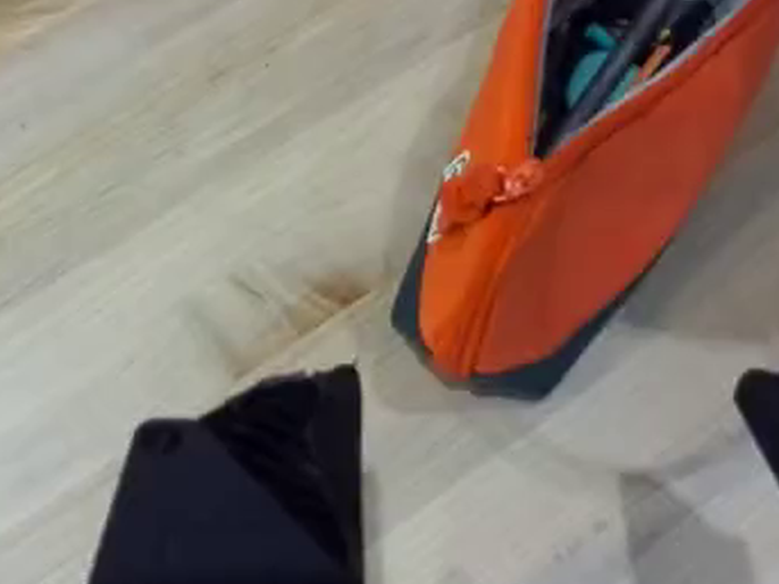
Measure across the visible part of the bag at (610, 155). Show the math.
Physical size ≈ 10.3 cm
Endpoints: (473, 100), (700, 192)
Apparent size = sqrt((700 - 473)^2 + (192 - 100)^2) = 245 px
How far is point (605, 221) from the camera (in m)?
0.316
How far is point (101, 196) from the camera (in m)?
0.398
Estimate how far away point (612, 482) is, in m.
0.338
